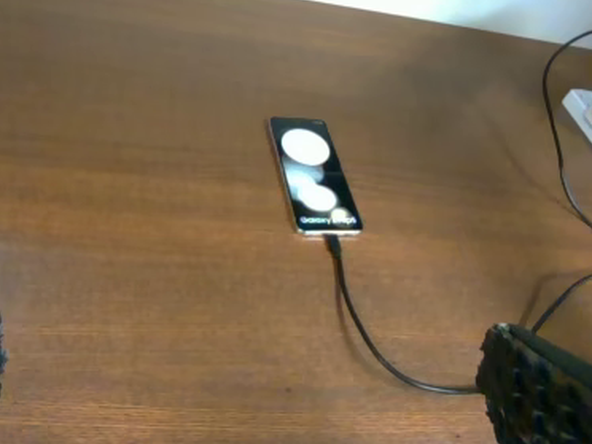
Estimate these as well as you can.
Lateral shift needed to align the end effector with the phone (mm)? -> 72 right
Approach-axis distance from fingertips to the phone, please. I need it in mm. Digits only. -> 381
